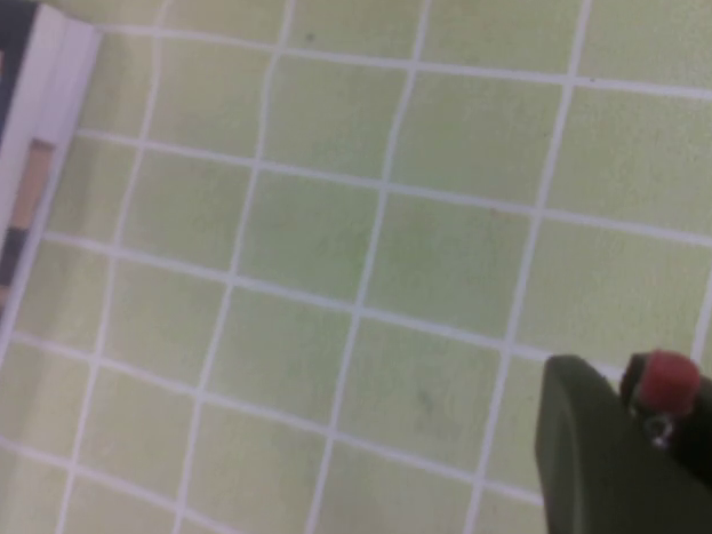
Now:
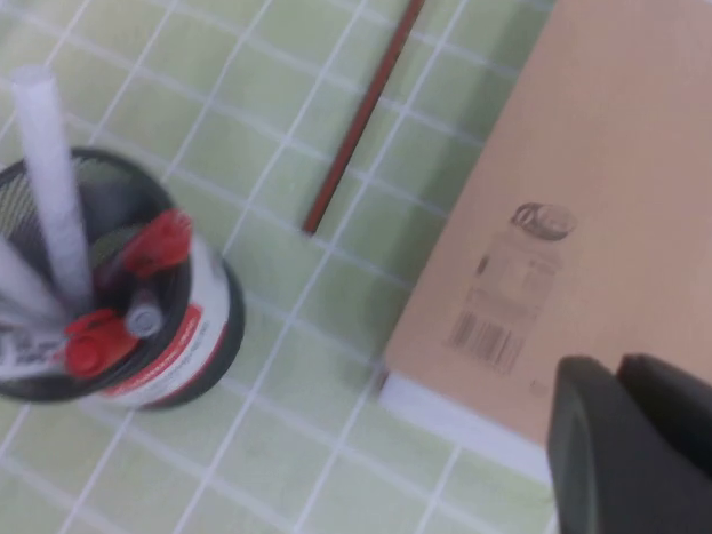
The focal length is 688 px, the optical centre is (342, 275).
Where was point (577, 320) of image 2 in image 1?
out of view
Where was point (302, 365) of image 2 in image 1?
out of view
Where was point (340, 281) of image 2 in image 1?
out of view
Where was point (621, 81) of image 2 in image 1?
out of view
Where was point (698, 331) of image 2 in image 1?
out of view
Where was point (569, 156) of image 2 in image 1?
out of view
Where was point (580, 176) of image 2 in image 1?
out of view
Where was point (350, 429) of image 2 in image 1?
out of view
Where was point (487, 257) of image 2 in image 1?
out of view
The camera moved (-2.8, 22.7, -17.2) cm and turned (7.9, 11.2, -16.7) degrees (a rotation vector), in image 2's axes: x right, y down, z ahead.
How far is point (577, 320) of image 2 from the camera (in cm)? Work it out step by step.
Match in image 1: out of view, so can't triangulate
Depth ≈ 28.7 cm
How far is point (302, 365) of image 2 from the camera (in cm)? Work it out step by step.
Match in image 1: out of view, so can't triangulate
Depth ≈ 32.4 cm
